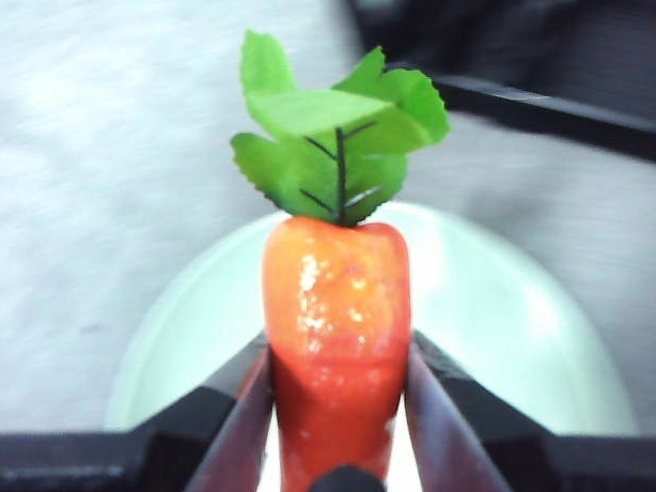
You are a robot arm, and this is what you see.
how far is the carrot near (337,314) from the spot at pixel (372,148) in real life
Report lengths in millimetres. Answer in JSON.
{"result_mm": 36}
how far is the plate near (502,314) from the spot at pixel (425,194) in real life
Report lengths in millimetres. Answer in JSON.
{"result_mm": 76}
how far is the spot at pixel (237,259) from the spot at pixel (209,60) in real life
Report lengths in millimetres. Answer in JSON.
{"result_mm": 170}
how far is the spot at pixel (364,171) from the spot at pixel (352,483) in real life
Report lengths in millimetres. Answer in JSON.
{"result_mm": 62}
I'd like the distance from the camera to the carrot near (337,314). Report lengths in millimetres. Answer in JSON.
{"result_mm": 100}
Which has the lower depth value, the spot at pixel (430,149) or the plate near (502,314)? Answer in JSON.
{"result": "plate near (502,314)"}
